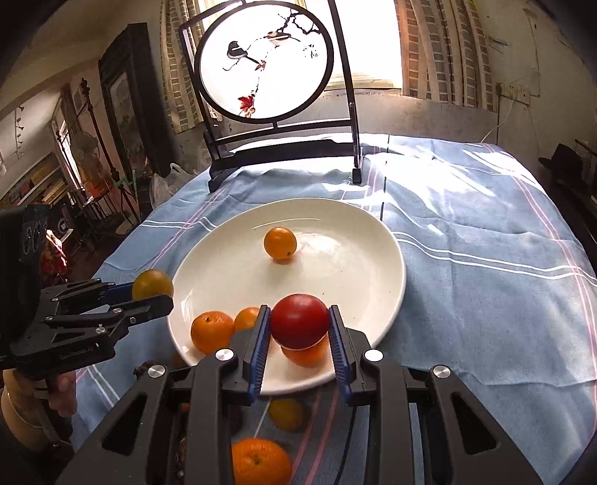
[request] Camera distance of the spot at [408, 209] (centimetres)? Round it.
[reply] Its depth is about 32cm.
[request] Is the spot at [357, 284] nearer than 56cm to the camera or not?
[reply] yep
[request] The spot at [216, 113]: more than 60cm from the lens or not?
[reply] yep
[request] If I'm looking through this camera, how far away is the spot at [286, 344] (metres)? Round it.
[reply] Roughly 0.11m from the viewpoint.
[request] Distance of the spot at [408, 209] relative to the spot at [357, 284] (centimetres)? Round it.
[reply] Straight line: 17cm.
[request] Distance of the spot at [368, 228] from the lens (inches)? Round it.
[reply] About 10in.
